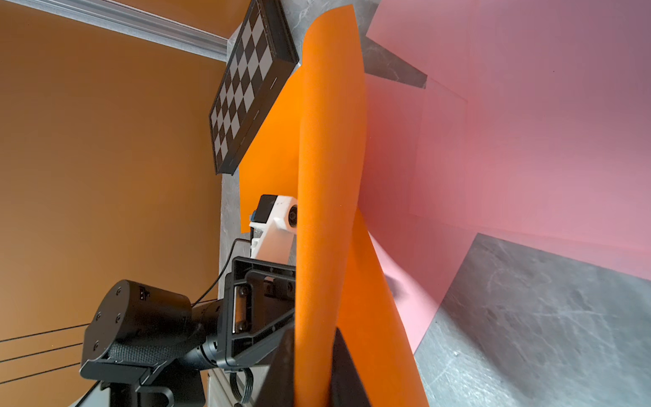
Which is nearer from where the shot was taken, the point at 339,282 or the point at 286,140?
the point at 339,282

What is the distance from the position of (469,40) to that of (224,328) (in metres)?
0.27

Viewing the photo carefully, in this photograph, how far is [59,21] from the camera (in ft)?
1.74

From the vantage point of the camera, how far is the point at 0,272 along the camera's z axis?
0.51 metres

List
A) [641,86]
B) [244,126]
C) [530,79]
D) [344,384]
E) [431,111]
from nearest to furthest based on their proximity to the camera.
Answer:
[344,384]
[641,86]
[530,79]
[431,111]
[244,126]

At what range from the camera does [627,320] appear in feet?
0.52

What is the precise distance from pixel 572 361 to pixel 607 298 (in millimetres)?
41

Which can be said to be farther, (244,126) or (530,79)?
(244,126)

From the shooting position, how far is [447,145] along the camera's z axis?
23.2cm

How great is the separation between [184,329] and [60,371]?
1.887ft

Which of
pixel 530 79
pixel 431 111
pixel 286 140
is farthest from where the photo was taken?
pixel 286 140

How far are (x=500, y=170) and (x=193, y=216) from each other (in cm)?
68.9

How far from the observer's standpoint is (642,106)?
15.0 centimetres

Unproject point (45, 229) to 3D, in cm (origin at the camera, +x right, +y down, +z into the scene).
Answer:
(-56.5, 4.8, 54.4)

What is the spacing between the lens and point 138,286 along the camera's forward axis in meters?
0.24

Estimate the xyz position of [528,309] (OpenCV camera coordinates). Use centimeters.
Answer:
(12.9, 6.2, 19.3)

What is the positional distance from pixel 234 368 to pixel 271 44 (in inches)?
15.20

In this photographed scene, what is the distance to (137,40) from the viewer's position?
61.4 cm

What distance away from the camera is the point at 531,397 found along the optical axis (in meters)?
0.19

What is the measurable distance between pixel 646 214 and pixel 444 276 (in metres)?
0.12

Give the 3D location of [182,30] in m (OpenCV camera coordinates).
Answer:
(-0.350, -0.397, 0.646)

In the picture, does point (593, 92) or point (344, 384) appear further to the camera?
point (593, 92)

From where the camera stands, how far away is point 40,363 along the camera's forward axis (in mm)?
557
